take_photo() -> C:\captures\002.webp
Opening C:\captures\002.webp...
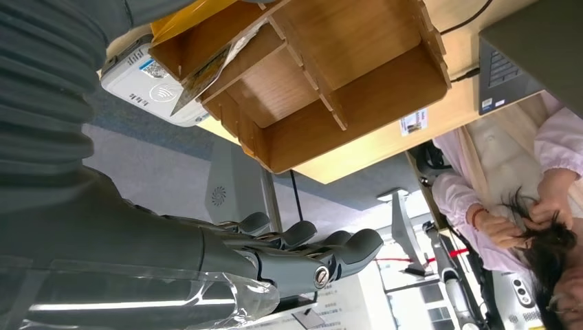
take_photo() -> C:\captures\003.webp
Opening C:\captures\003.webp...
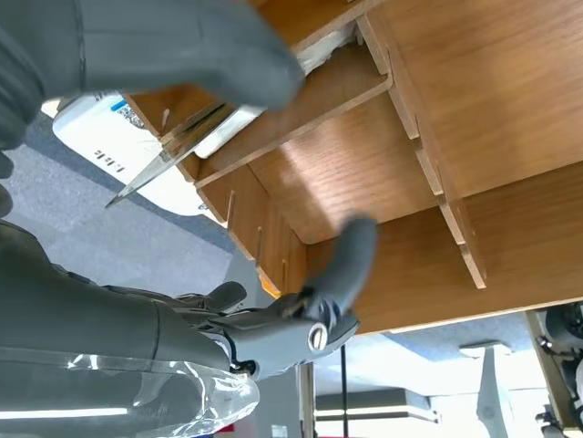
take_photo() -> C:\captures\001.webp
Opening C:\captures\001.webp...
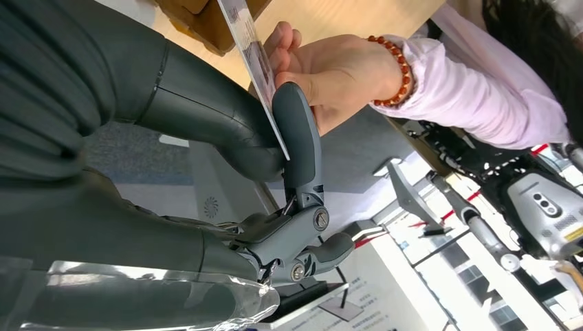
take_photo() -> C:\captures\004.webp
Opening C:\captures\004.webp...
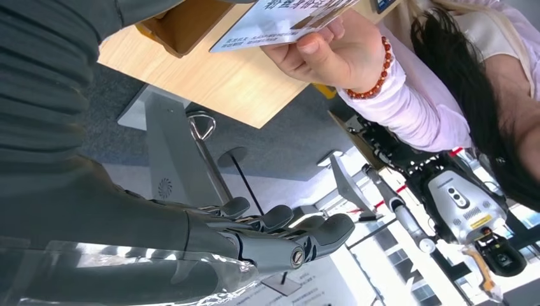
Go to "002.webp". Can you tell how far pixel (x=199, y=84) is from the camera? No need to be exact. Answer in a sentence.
Pixel (x=199, y=84) has a depth from the camera of 0.22 m.
